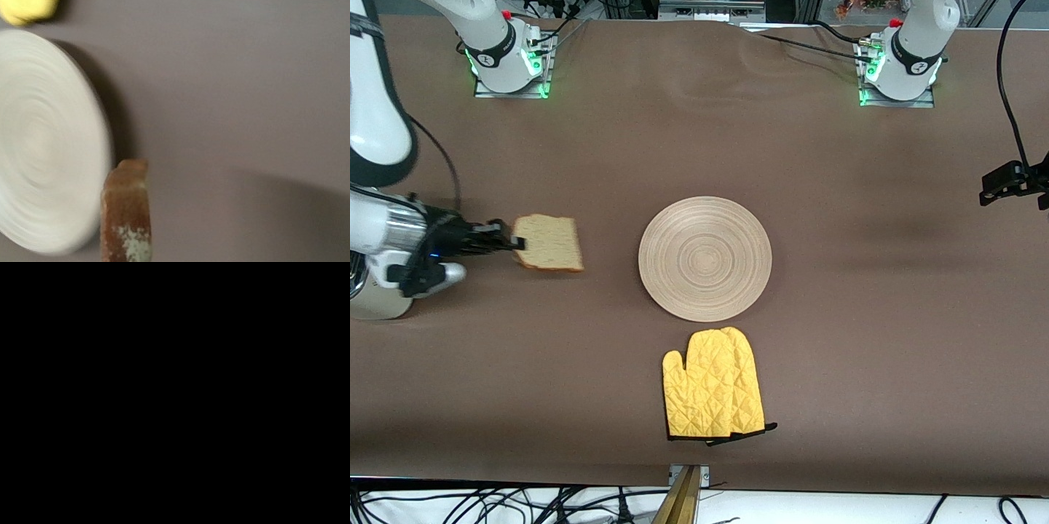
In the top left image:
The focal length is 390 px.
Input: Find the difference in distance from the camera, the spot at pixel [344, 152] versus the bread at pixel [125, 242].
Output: 212 mm.
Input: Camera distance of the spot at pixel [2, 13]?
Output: 512 mm.
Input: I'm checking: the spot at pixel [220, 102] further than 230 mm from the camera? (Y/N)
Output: Y.
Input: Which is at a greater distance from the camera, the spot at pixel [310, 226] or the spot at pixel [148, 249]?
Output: The spot at pixel [310, 226].
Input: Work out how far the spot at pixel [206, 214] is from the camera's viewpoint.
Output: 424 mm.
